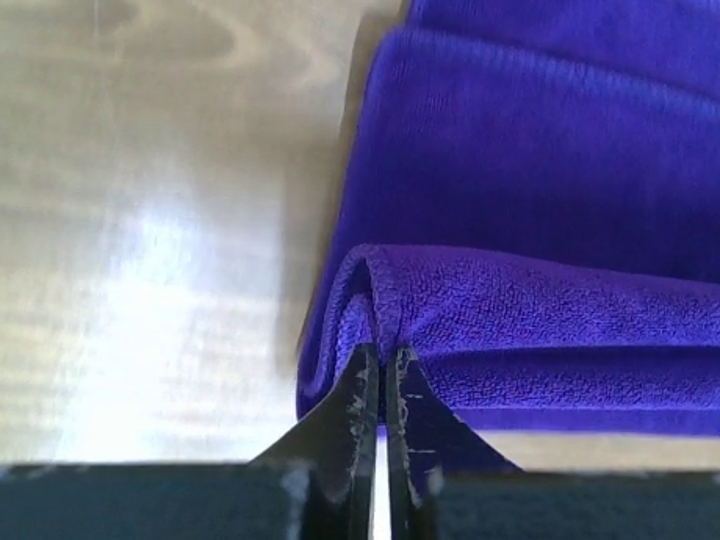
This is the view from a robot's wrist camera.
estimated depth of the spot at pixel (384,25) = 18.0 cm
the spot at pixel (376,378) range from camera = 11.8 cm
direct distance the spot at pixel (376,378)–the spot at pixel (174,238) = 10.2 cm
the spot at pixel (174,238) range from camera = 19.3 cm
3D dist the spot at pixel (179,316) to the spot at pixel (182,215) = 3.6 cm
